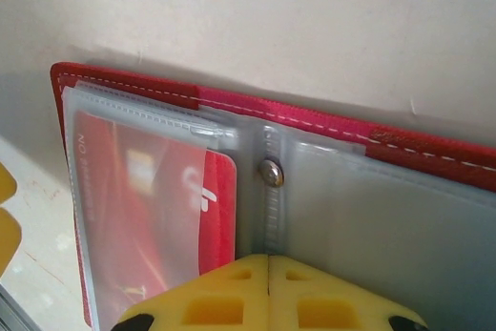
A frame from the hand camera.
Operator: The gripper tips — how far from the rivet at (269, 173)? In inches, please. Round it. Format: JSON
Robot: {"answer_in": 1}
